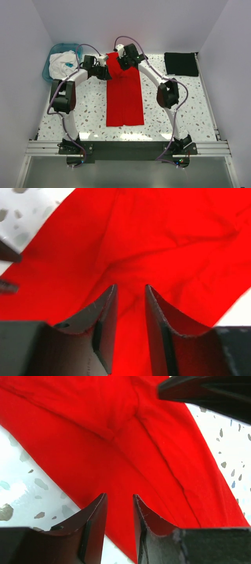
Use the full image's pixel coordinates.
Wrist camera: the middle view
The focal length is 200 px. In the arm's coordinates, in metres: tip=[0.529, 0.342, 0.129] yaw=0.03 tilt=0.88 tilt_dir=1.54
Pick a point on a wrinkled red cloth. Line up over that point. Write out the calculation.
Wrinkled red cloth: at (178, 218)
Going straight down, the gripper lands at: (126, 280)
Gap right in the picture ≈ 0.065 m
Gap up in the picture ≈ 0.078 m
Picture right, in the arm's axes = (cos(yaw), sin(yaw)) = (cos(0.03), sin(0.03)) = (1.000, 0.030)
Picture up, in the arm's axes = (-sin(yaw), cos(yaw)) = (-0.030, 1.000)
Move = gap right · picture right + gap up · picture up = 0.065 · (1.000, 0.030) + 0.078 · (-0.030, 1.000) = (0.063, 0.080) m
New position = tip + move = (0.529, 0.342) + (0.063, 0.080) = (0.592, 0.422) m
Distance to move = √(0.063² + 0.080²) = 0.102 m
Lined up to begin with (within 0.02 m)? 0.102 ≥ 0.02, so no
